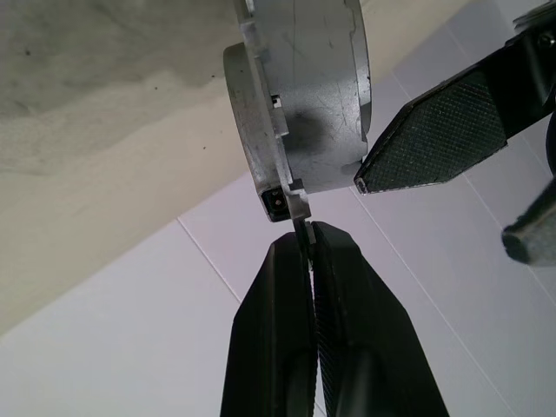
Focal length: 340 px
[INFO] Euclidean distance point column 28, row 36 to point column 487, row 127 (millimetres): 147
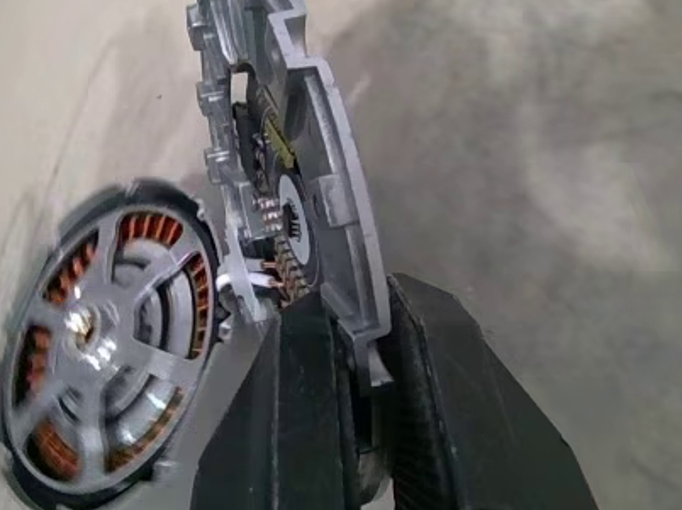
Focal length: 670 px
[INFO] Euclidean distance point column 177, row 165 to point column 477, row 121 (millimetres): 117
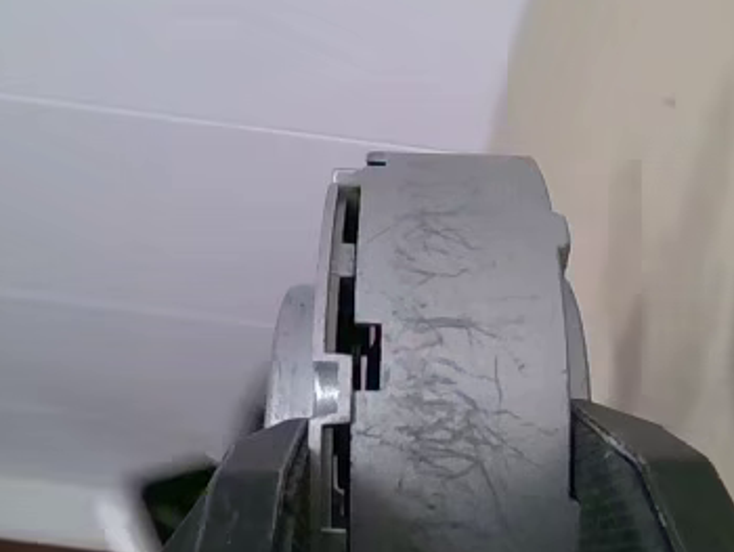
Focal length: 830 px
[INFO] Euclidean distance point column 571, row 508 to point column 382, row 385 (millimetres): 25
